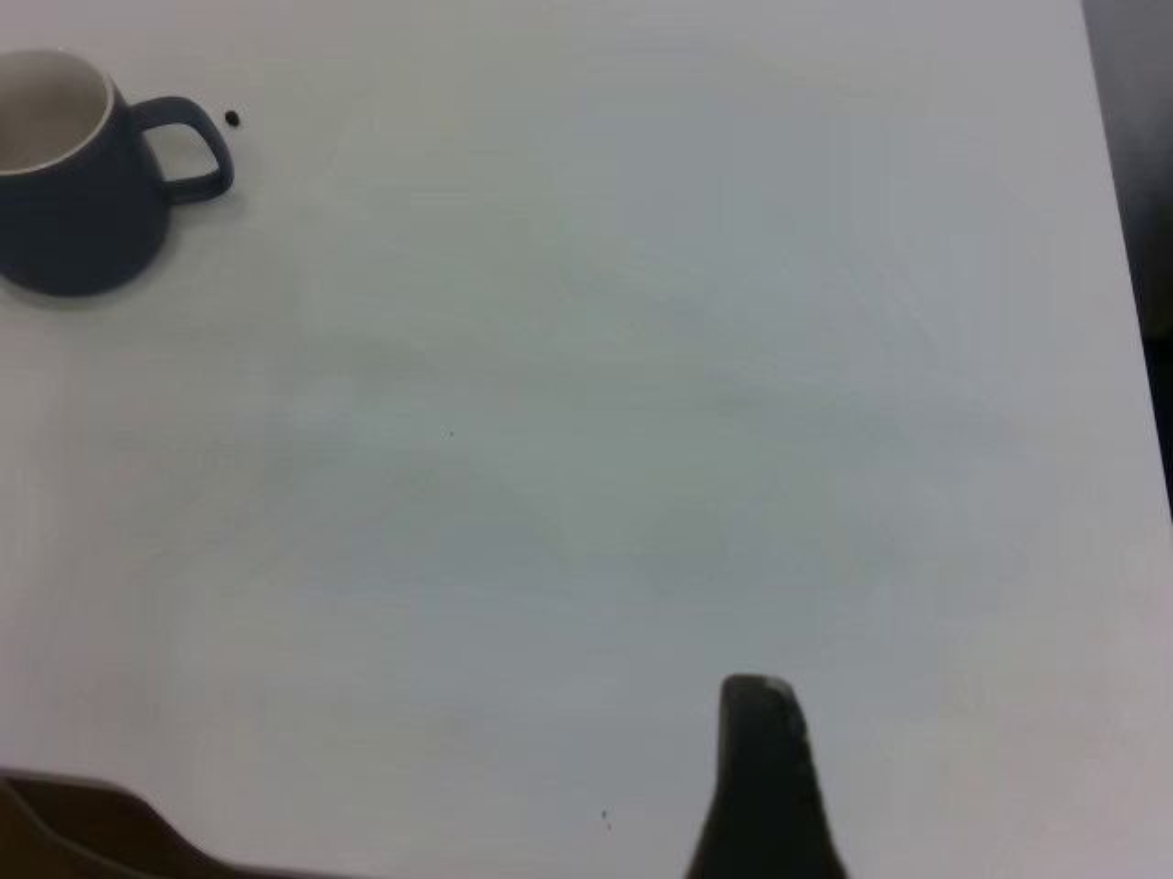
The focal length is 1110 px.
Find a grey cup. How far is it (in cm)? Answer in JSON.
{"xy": [65, 174], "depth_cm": 48.5}
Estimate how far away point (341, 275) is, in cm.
56.7
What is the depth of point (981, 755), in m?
0.466
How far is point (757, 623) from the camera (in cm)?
48.9
